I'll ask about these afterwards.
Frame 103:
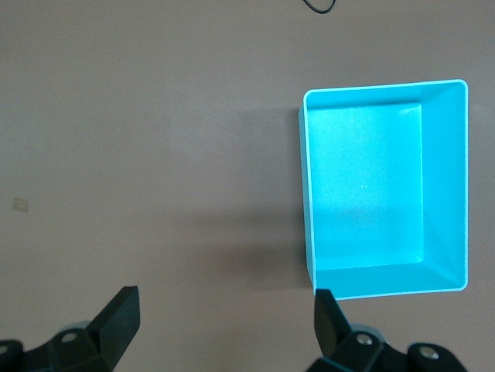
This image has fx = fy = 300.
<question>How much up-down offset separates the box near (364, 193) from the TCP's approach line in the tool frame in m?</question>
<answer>Up by 0.004 m</answer>
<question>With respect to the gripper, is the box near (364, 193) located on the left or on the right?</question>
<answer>Right</answer>
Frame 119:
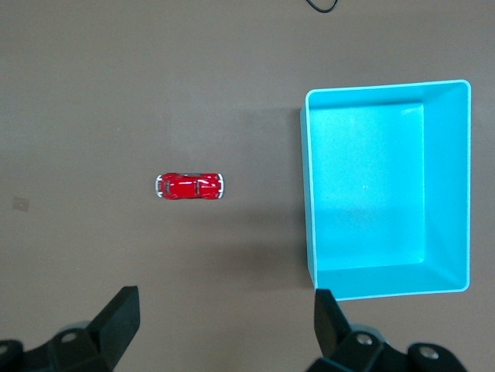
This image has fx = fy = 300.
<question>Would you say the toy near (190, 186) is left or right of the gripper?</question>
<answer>Left</answer>
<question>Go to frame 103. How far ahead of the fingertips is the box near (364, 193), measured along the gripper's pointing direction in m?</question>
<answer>~0.382 m</answer>
